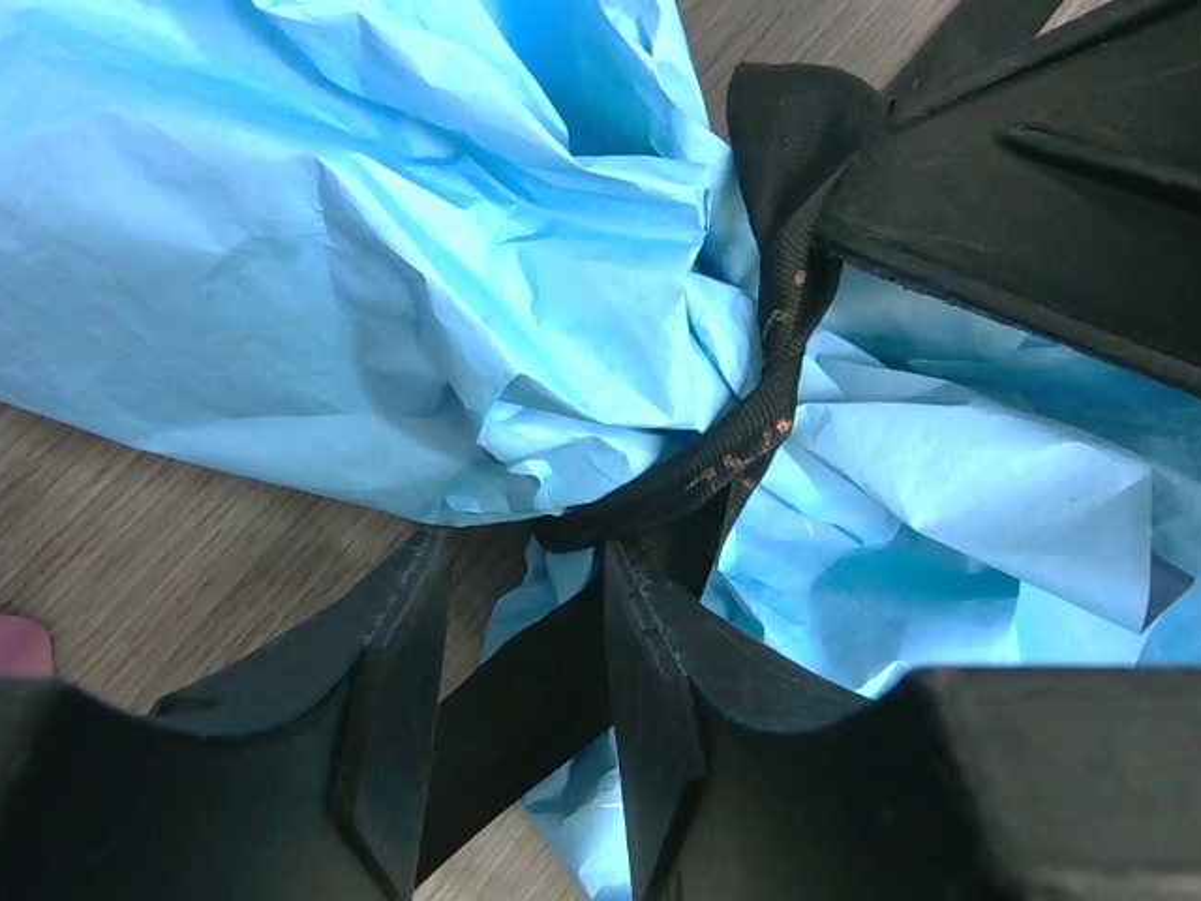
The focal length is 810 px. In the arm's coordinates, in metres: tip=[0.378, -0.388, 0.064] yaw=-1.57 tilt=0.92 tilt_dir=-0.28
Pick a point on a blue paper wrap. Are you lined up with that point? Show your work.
Blue paper wrap: pixel (318, 239)
Where the gripper would land if it went straight down: (460, 531)
Gap right in the picture ≈ -0.038 m
Gap up in the picture ≈ 0.049 m
Picture right, in the arm's axes = (cos(yaw), sin(yaw)) = (cos(-1.57), sin(-1.57)) = (0.001, -1.000)
Picture up, in the arm's axes = (-sin(yaw), cos(yaw)) = (1.000, 0.001)
Move = gap right × picture right + gap up × picture up = -0.038 × (0.001, -1.000) + 0.049 × (1.000, 0.001) = (0.049, 0.038) m
Target = tip + move = (0.378, -0.388) + (0.049, 0.038) = (0.427, -0.350) m
Distance to move = √(0.049² + 0.038²) = 0.062 m
Lined up (within 0.02 m)? 0.062 ≥ 0.02, so no
